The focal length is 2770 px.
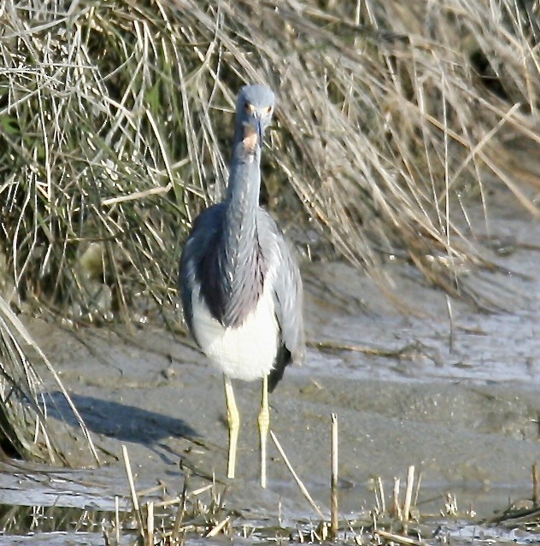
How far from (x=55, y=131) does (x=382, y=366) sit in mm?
2103

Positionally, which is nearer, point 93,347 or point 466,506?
point 466,506

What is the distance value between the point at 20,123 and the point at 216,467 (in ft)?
5.57

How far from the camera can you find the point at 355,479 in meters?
10.0

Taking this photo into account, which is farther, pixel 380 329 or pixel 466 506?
pixel 380 329

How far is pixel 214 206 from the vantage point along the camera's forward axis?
10.4 metres

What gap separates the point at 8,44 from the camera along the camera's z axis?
10.6m

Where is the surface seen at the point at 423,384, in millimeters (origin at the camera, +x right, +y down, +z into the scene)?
(634, 463, 11482)

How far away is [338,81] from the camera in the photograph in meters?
12.1

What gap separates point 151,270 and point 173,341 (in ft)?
1.27

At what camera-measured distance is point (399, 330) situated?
1315 centimetres

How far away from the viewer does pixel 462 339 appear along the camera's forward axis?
12.9m

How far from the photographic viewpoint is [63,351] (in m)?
11.7

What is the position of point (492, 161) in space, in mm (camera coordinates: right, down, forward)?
(969, -484, 12081)

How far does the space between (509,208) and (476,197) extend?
212 mm

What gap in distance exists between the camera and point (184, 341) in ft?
39.5

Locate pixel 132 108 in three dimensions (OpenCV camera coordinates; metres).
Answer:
(-0.58, -0.70, 11.75)

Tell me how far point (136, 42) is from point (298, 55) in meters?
0.78

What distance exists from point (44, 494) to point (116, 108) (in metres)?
3.57

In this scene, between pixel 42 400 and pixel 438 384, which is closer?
pixel 42 400

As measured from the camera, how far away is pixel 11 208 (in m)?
11.4
